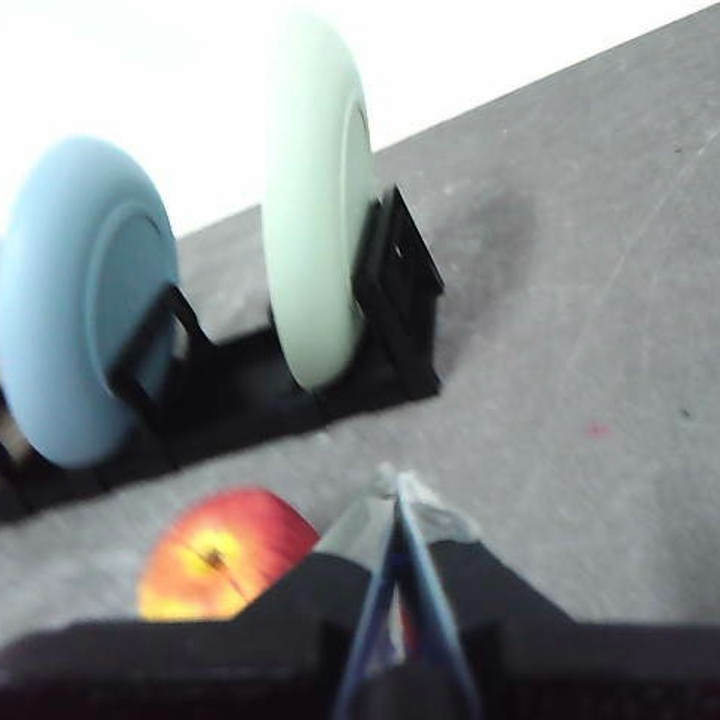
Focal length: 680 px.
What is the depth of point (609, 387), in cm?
31.8
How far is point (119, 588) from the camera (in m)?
0.36
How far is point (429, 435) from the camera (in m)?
0.35
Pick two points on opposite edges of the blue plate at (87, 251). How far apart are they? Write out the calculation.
Real size: about 17.9 cm
Edges: (33, 446), (121, 152)
Size in pixels = sqrt((121 - 33)^2 + (446 - 152)^2) = 307 px
